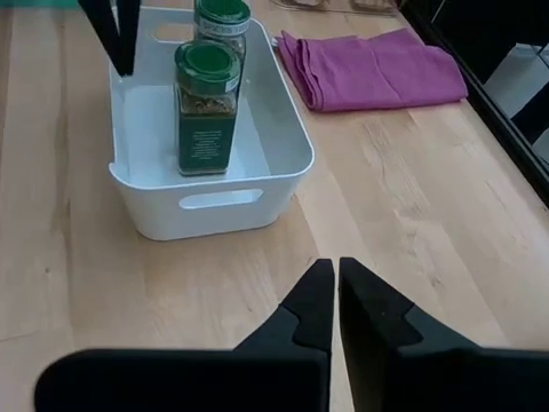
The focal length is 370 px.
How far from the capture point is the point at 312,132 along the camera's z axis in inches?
15.89

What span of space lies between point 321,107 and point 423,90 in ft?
0.51

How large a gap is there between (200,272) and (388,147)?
253 millimetres

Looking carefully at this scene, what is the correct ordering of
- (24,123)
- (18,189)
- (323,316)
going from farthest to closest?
(24,123)
(18,189)
(323,316)

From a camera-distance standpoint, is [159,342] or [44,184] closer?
[159,342]

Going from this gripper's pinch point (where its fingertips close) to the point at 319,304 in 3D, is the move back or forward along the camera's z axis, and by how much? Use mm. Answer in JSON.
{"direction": "back", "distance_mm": 34}

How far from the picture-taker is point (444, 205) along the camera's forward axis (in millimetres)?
381

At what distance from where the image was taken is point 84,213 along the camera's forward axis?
0.981 ft

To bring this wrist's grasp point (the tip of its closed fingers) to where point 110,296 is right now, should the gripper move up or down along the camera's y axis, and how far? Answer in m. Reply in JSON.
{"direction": "down", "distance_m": 0.045}

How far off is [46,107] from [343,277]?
0.36 m

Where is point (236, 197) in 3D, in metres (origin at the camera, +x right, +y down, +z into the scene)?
(-0.028, -0.006, 0.282)

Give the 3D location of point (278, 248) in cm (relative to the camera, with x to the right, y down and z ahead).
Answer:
(0.4, 3.6, 31.6)

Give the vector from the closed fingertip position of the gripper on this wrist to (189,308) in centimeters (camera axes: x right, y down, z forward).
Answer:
(-7.9, 5.5, 16.5)

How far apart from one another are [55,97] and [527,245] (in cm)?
49.3

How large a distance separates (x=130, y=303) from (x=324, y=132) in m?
0.26

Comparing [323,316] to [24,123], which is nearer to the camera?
[323,316]

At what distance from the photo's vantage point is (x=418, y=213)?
0.37 meters

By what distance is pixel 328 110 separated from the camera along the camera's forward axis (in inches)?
16.49

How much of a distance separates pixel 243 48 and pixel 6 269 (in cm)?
22.8

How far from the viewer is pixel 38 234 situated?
284mm

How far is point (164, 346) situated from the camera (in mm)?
257

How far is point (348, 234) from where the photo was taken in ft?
1.11

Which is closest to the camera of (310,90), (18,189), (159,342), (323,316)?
(323,316)

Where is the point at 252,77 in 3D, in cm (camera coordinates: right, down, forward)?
(-2.2, -13.0, 37.9)

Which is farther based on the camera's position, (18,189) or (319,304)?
(18,189)

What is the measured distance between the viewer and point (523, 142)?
447mm

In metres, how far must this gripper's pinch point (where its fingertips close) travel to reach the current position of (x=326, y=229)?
0.23
